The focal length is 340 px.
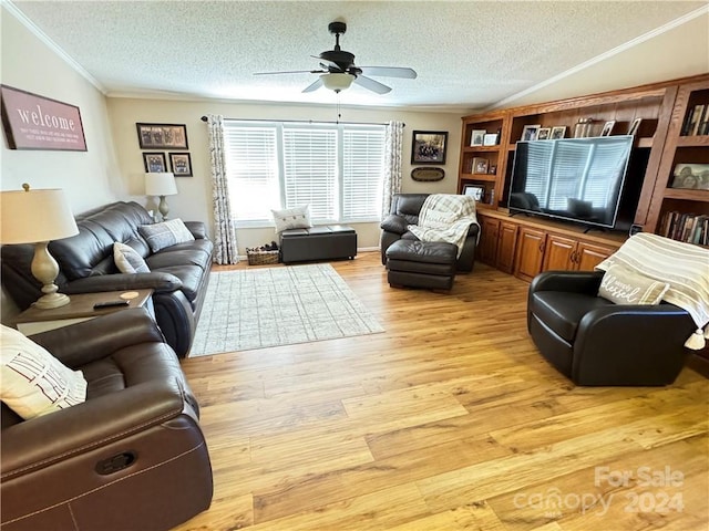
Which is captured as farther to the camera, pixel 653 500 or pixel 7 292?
pixel 7 292

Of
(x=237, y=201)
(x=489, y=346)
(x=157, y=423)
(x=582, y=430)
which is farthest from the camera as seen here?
(x=237, y=201)

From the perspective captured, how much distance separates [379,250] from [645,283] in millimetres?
3855

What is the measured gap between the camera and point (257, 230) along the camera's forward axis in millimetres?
5328

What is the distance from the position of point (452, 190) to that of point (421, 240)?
2157 mm

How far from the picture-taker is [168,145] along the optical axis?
4645 mm

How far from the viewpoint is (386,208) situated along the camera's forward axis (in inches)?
223

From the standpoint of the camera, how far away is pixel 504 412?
208cm

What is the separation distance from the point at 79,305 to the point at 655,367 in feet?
12.0

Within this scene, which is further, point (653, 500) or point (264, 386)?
point (264, 386)

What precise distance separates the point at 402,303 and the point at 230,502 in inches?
97.3

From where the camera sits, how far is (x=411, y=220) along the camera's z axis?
5219mm

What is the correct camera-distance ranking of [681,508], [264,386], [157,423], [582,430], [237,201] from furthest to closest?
[237,201] → [264,386] → [582,430] → [681,508] → [157,423]

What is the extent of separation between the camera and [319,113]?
5129 mm

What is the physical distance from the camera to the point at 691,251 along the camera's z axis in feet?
7.75

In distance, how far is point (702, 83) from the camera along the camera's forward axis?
8.51ft

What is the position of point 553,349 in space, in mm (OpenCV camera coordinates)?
(1415, 595, 2443)

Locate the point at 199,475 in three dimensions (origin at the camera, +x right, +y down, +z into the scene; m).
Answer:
(-0.61, 0.83, 1.36)

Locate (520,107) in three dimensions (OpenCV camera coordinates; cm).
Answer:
(211, -201, 438)

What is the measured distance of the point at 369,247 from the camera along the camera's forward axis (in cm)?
593

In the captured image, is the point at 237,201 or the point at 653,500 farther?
the point at 237,201

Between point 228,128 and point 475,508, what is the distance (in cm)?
506

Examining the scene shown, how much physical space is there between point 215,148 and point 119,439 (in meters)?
4.34
